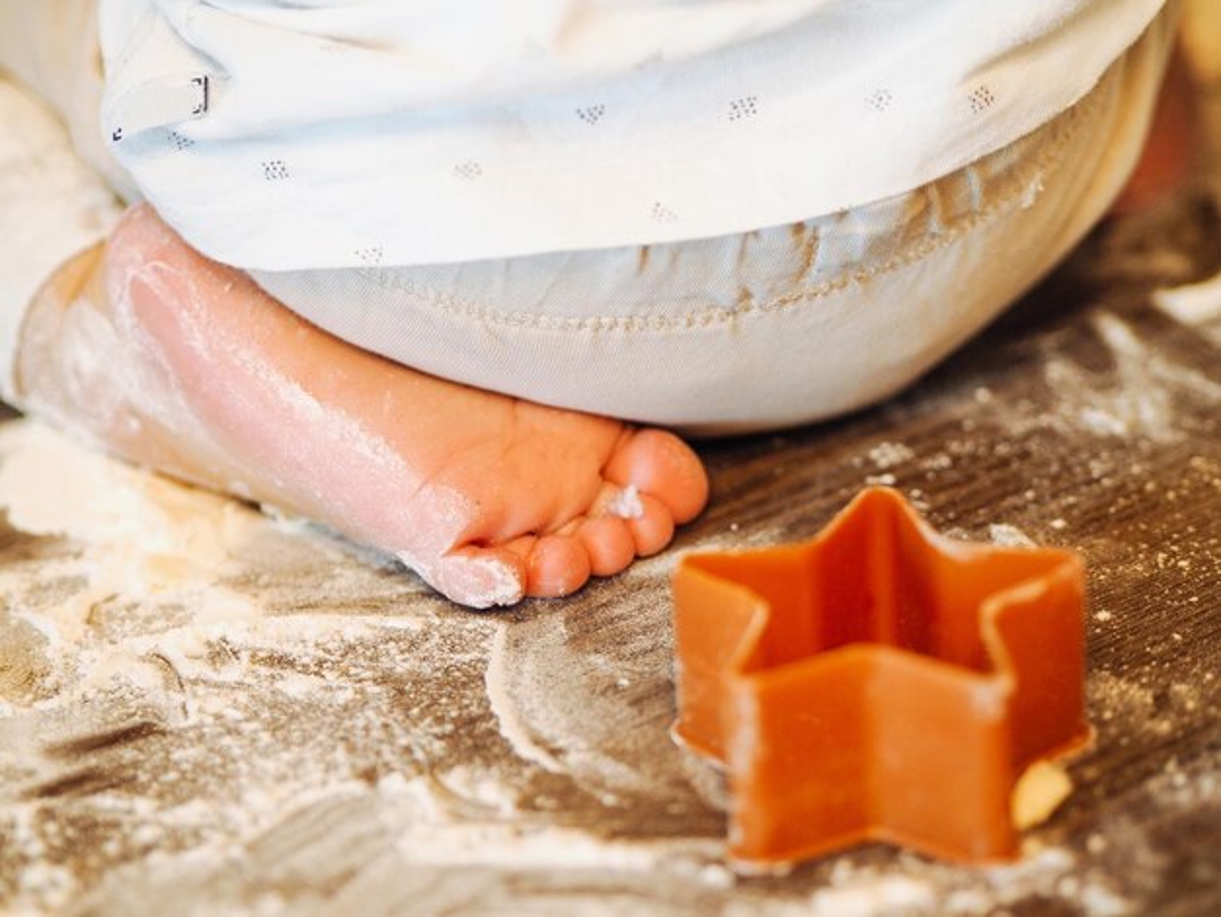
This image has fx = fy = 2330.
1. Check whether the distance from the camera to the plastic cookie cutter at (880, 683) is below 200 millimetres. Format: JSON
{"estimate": false}
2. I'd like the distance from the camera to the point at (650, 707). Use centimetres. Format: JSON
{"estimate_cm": 40}
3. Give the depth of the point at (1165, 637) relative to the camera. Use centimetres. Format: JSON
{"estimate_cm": 40}
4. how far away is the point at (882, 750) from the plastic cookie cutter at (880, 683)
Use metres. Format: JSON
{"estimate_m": 0.01}
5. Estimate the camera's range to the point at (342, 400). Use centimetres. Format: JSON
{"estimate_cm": 43}
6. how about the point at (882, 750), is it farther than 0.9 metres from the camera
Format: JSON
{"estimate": false}
